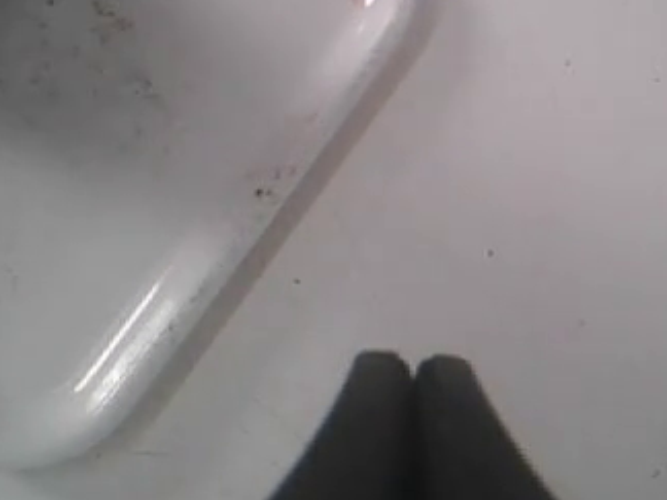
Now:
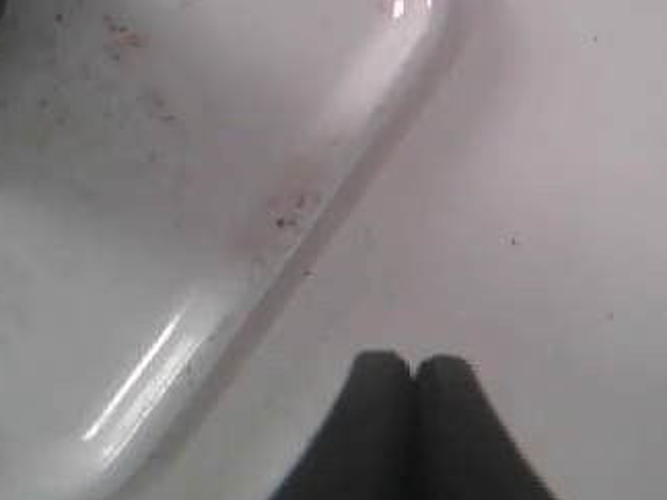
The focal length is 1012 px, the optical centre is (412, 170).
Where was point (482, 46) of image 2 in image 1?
[447, 33]
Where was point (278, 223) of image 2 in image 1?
[257, 193]
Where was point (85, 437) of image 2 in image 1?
[74, 390]
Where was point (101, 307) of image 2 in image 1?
[90, 271]
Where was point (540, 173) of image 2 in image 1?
[500, 151]
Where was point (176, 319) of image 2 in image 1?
[158, 283]
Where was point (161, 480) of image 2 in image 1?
[145, 431]
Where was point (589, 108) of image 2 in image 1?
[546, 91]
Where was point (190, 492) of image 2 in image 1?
[172, 443]
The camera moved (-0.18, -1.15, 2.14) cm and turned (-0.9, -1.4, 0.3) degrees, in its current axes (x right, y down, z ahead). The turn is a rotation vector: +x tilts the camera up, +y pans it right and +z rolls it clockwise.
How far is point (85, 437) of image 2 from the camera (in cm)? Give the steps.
In image 1: (74, 390)
Lens distortion: small
With the camera's turn undone = (74, 390) rotated by (0.9, 1.4, -0.3) degrees = (103, 373)
Disparity in y = 373 - 437 = -64 px
Pixels from centre = 373 - 170 = 203 px
Depth = (focal length * move down - pixels from centre * move ahead) / disparity = (1012 * (-1.15) - 203 * 2.14) / (-64) = (-1163.8 - 434.42) / (-64) = -1598.22 / (-64) = 25.0 cm
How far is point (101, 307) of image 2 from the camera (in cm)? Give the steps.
In image 1: (90, 271)
Lens distortion: small
With the camera's turn undone = (90, 271) rotated by (0.9, 1.4, -0.3) degrees = (118, 256)
Disparity in y = 256 - 307 = -51 px
Pixels from centre = 256 - 170 = 86 px
Depth = (focal length * move down - pixels from centre * move ahead) / disparity = (1012 * (-1.15) - 86 * 2.14) / (-51) = (-1163.8 - 184.04) / (-51) = -1347.84 / (-51) = 26.4 cm
